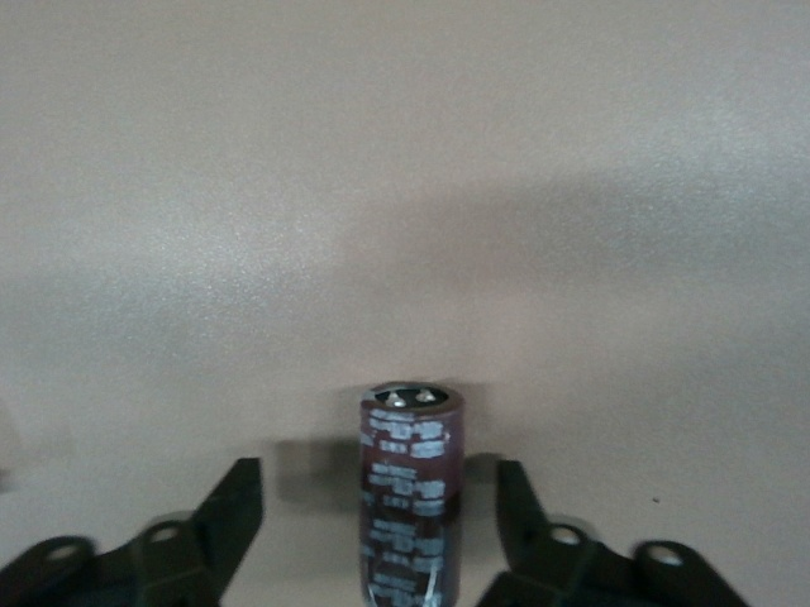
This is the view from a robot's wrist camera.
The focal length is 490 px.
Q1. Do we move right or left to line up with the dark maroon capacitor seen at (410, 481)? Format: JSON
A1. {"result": "right"}

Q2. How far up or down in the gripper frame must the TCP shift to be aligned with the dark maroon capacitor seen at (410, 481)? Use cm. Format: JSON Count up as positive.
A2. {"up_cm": 2.0}

